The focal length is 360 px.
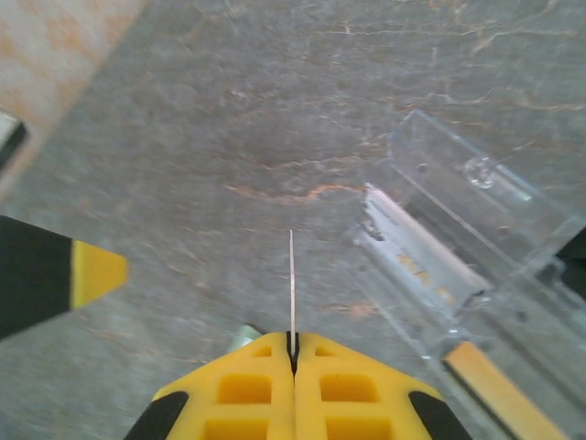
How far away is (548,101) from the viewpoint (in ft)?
0.922

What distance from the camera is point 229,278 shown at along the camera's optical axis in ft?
1.106

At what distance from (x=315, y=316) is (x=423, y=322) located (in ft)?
0.276

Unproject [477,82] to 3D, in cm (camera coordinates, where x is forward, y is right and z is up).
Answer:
(30.9, 15.7, 11.7)

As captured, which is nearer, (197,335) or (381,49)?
(197,335)

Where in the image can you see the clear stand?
(484, 196)

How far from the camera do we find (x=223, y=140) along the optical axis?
40.0cm

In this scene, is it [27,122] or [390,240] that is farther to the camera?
[27,122]

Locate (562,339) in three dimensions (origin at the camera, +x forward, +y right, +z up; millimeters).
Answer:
(223, 167, -77)

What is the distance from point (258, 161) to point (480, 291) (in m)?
0.246

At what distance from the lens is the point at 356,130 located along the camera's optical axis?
0.339 m

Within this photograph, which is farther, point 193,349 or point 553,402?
point 193,349

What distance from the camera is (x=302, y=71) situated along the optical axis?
390 millimetres

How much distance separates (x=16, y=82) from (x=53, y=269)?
533 mm

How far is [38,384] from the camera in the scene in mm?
383

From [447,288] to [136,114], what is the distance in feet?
1.454

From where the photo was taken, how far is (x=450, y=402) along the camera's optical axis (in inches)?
9.41

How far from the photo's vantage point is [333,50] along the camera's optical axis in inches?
15.09
